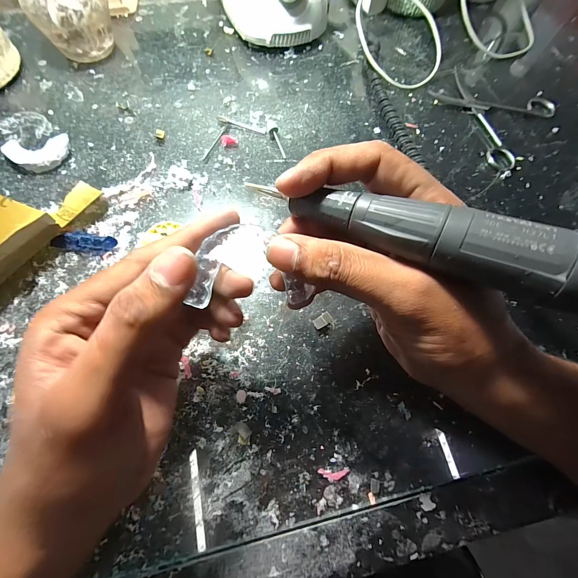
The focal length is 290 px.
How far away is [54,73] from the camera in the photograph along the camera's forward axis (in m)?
0.305

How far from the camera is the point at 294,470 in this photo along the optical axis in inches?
7.47

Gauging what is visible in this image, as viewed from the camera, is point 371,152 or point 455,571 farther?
point 455,571

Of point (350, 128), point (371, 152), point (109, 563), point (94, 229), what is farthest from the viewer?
point (350, 128)

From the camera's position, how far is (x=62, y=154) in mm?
261

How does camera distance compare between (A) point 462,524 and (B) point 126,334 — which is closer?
(B) point 126,334

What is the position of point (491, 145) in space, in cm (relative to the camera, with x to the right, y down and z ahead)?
(20.8, -14.8, 29.5)

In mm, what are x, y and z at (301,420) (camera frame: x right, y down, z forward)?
(9, 92, 201)

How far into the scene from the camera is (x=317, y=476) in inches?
7.43

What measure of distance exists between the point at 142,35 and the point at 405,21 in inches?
12.71

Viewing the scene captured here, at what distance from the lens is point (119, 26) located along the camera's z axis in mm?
334

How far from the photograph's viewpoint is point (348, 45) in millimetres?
342

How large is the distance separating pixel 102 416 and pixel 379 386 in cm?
17.4

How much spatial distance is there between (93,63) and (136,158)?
14.6 centimetres

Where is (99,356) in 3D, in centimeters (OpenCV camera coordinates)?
(-6.5, 2.3, 9.8)

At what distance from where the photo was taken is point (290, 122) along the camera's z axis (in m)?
0.298

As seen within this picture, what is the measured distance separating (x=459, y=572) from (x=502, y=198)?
1.365 feet

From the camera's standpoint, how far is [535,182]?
281 mm

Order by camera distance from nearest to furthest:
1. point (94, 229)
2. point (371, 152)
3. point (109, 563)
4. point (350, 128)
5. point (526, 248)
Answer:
1. point (526, 248)
2. point (371, 152)
3. point (109, 563)
4. point (94, 229)
5. point (350, 128)

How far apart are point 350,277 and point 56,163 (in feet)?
0.971

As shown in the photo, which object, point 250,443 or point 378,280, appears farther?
point 250,443

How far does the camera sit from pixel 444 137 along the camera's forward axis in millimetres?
298

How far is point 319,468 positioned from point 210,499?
0.072m
